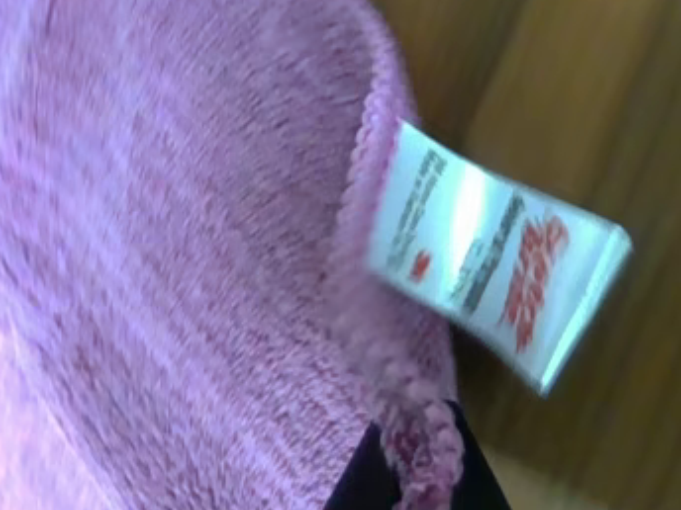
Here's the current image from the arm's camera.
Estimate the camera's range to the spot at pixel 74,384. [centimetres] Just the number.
15.3
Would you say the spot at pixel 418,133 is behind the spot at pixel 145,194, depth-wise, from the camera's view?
Nope.
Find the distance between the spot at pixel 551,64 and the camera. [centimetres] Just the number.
7.6
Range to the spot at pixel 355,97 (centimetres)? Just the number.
9.3
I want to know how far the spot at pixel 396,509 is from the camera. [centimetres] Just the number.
6.5
